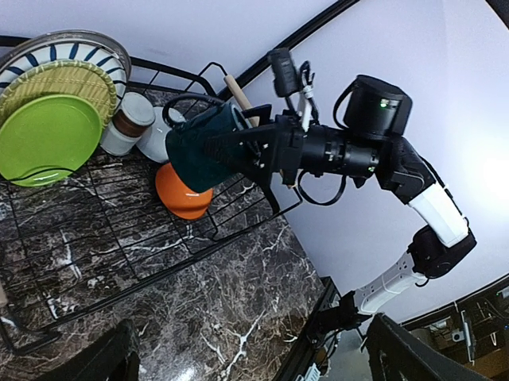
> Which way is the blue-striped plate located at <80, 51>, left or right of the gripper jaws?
left
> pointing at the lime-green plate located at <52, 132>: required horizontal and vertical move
243 millimeters to the left / 43 millimeters up
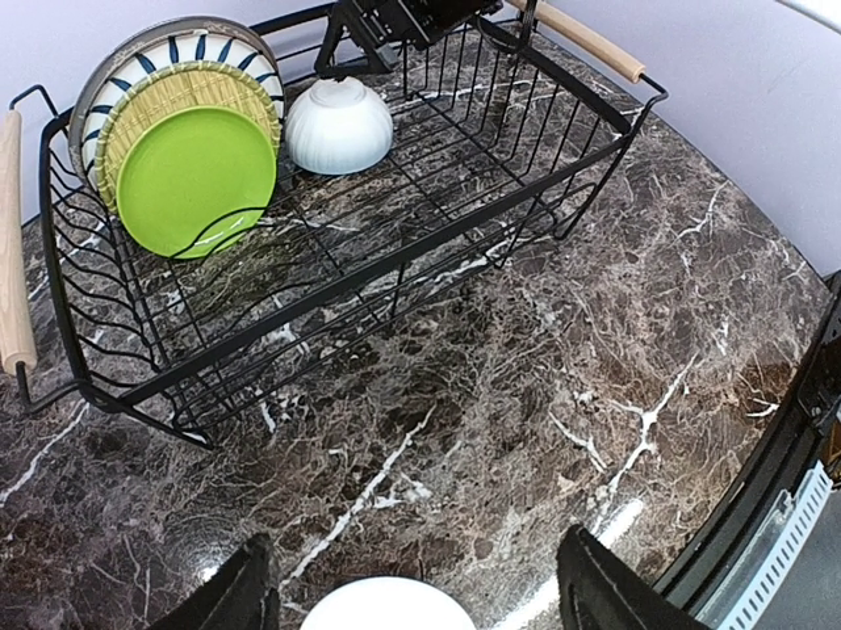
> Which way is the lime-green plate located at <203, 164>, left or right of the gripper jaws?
left
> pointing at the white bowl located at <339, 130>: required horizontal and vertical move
72 millimeters to the left / 86 millimeters up
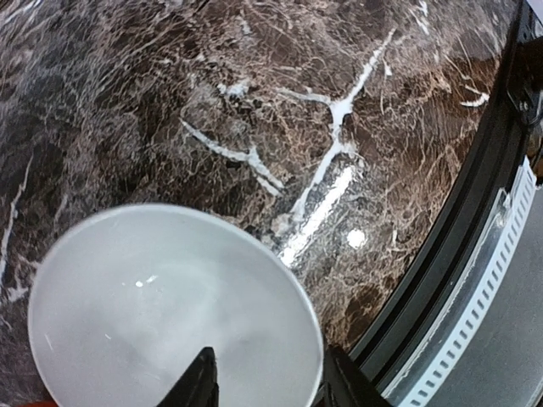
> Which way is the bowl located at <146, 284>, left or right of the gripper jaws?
left
